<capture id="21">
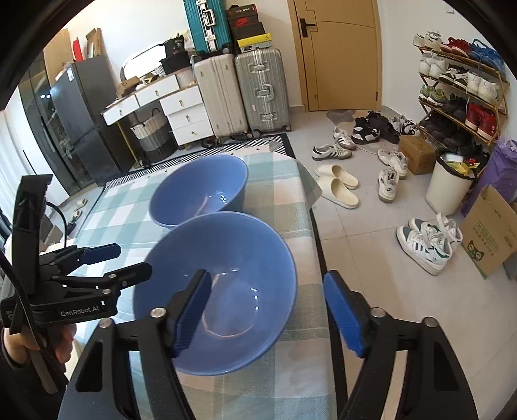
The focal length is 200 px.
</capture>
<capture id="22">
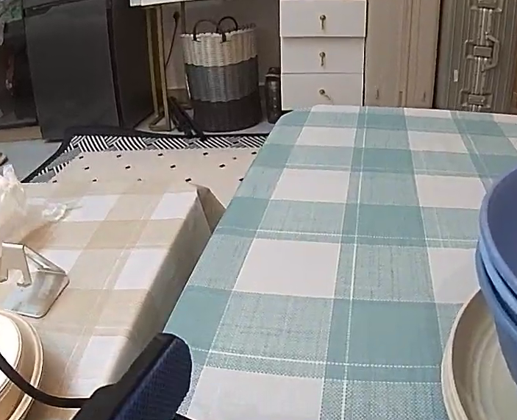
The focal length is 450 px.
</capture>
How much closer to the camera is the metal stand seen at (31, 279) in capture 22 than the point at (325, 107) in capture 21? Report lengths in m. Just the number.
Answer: 1.67
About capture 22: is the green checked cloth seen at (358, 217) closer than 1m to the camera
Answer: yep
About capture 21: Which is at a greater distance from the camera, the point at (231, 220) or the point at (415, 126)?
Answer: point at (415, 126)
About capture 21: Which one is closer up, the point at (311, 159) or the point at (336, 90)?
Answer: point at (311, 159)
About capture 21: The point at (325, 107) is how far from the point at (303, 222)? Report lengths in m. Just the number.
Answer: 2.47
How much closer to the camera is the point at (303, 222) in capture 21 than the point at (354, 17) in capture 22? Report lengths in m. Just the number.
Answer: 1.59
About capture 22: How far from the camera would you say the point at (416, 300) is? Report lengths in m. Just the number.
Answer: 0.35
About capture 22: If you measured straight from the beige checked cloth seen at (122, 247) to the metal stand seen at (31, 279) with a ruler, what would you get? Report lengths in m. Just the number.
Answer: 0.16
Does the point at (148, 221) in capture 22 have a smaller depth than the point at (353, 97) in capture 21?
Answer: yep
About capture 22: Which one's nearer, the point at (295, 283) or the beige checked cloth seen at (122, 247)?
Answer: point at (295, 283)
